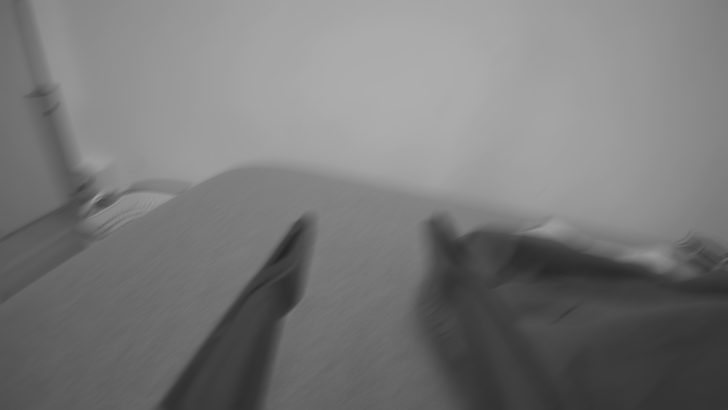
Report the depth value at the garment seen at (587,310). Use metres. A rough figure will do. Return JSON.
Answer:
{"value_m": 0.21}
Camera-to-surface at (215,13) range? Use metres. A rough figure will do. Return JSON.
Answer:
{"value_m": 0.55}
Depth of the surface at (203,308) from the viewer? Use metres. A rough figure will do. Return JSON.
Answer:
{"value_m": 0.22}
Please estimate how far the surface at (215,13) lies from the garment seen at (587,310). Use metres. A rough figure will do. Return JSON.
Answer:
{"value_m": 0.74}
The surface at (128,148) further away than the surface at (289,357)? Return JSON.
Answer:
{"value": true}
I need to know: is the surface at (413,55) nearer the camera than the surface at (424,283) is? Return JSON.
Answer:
{"value": false}
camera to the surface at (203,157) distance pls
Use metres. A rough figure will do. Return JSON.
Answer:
{"value_m": 0.68}
